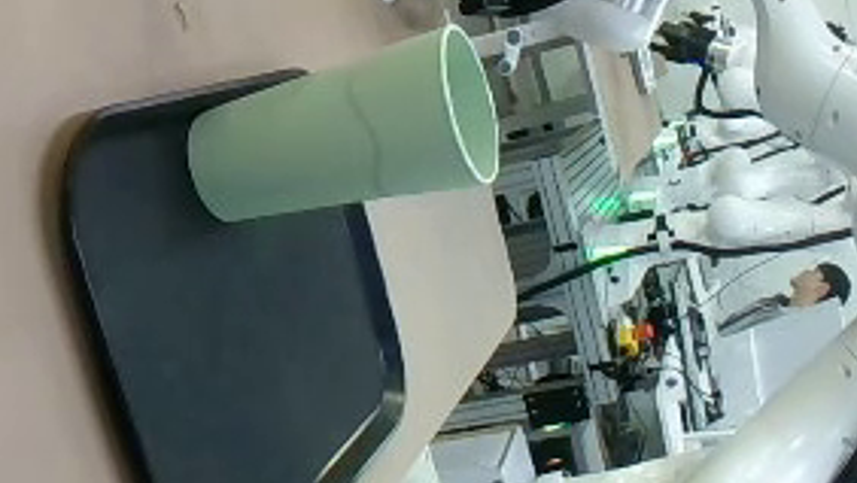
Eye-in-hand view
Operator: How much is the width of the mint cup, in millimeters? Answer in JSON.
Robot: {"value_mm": 72}
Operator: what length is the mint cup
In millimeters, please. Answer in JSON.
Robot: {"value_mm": 170}
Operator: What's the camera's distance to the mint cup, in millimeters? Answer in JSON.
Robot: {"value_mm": 548}
